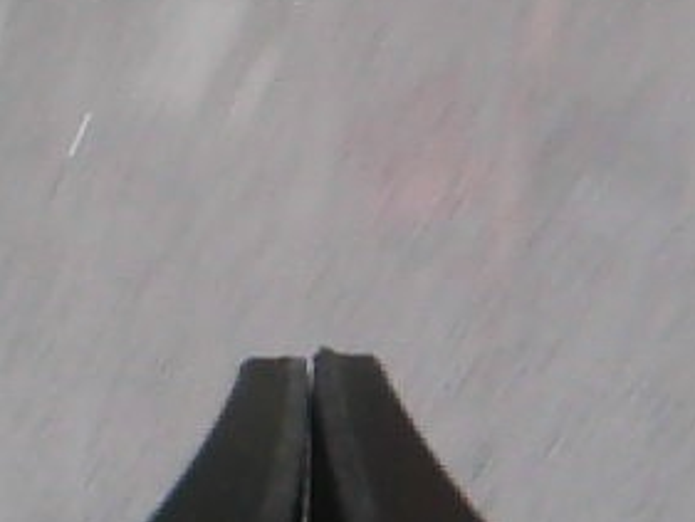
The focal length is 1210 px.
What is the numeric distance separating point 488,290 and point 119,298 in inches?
3.95

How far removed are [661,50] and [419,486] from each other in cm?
38.1

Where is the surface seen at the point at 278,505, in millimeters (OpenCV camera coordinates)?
(-5, 17, 87)

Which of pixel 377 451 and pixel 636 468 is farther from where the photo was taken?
pixel 636 468

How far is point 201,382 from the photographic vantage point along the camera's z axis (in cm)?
30.4

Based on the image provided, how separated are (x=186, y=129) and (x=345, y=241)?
0.231 feet

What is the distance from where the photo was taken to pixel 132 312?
32.1 cm

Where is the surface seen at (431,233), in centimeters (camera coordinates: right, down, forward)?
(2.4, -0.8, 35.5)

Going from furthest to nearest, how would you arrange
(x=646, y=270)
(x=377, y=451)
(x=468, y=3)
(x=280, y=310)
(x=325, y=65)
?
(x=468, y=3)
(x=325, y=65)
(x=646, y=270)
(x=280, y=310)
(x=377, y=451)

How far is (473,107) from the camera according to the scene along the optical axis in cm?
40.6

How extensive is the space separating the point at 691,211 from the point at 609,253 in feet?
0.117

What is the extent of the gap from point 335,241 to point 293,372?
24.1 centimetres

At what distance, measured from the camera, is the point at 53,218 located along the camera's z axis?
13.63 inches

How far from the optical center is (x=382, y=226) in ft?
1.167

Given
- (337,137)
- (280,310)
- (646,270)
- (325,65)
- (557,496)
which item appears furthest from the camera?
(325,65)

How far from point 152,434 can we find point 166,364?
2.2cm

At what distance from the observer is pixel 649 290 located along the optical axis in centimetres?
34.4

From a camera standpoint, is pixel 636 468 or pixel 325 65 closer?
pixel 636 468

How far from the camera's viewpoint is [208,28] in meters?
0.431

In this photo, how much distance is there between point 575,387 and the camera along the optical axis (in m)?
0.313

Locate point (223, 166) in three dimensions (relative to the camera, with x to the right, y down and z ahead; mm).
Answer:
(-38, -29, 370)

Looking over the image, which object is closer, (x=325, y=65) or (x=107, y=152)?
(x=107, y=152)

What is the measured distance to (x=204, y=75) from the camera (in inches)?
16.08
